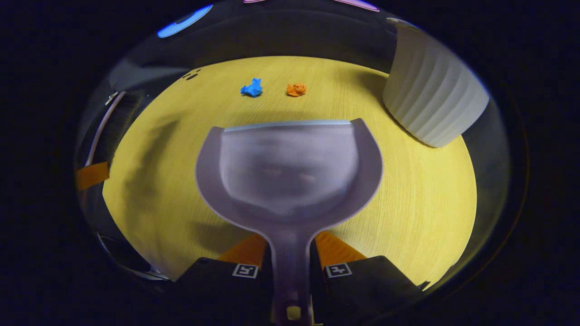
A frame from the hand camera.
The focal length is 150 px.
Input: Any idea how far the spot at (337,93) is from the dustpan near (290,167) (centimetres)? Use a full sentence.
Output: Measured in 3D, the distance from the spot at (337,93) to the dustpan near (290,167) is 20.6 cm.
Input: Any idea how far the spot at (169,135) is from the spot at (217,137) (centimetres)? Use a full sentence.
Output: Measured in 3D, the distance from the spot at (169,135) to the spot at (217,137) is 17.0 cm.
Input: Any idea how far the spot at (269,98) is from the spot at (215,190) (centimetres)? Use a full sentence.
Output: Measured in 3D, the distance from the spot at (269,98) to the spot at (215,190) is 20.6 cm.
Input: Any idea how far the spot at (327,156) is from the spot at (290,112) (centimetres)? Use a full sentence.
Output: Measured in 3D, the distance from the spot at (327,156) to the spot at (290,112) is 11.1 cm.
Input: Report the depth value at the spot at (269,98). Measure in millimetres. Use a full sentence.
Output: Seen from the camera, the spot at (269,98) lies at a depth of 243 mm.
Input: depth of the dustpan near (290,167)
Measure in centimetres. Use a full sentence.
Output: The z-distance from the camera to the dustpan near (290,167) is 16.8 cm.
